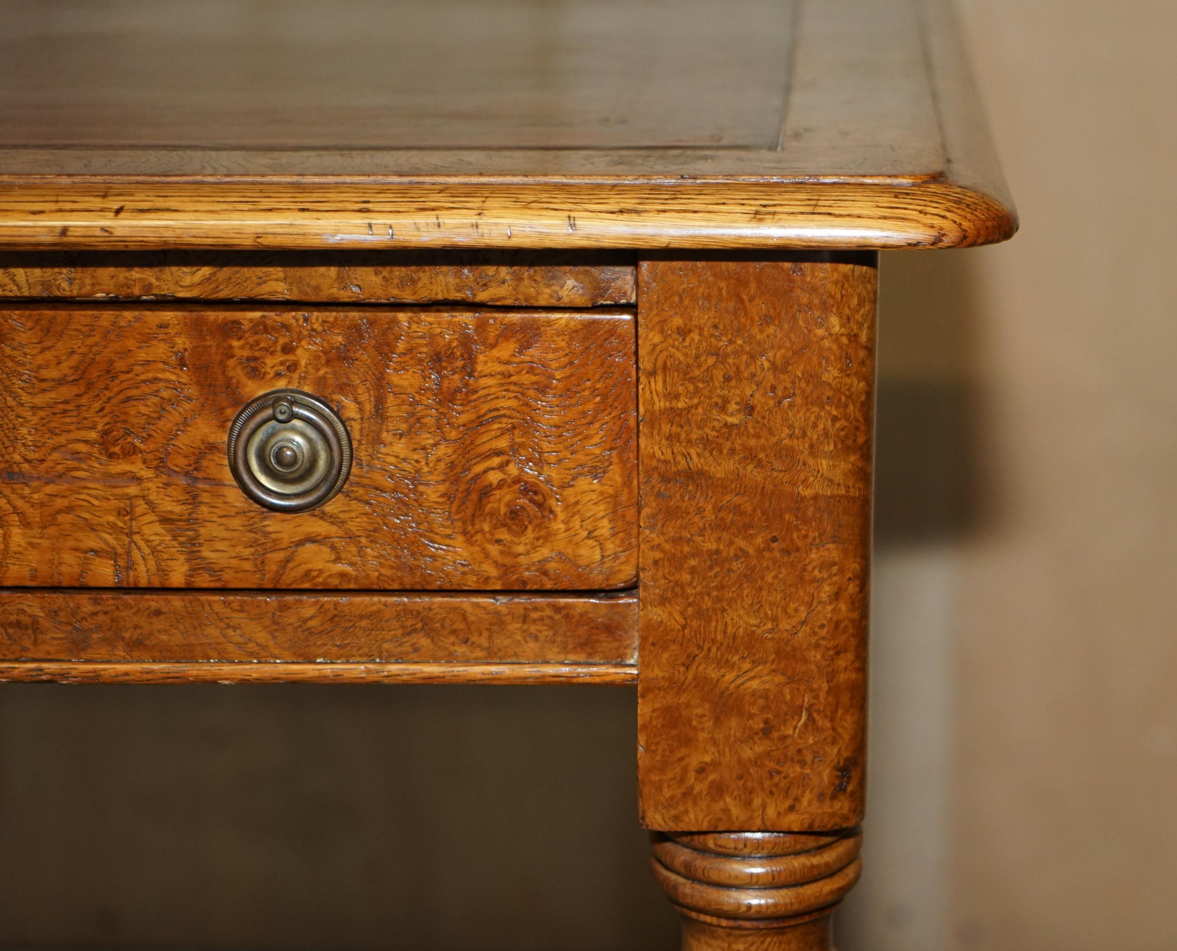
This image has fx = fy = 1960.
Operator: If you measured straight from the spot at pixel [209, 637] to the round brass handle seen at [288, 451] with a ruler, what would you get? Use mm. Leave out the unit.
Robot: 73
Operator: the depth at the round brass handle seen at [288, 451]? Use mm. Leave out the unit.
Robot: 639
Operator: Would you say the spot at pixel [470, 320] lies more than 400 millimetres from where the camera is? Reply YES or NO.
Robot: YES
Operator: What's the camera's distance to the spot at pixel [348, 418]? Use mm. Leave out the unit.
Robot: 641
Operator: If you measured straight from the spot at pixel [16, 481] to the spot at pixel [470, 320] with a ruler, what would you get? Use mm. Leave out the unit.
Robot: 162
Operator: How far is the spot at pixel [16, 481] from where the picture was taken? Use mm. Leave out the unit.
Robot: 651
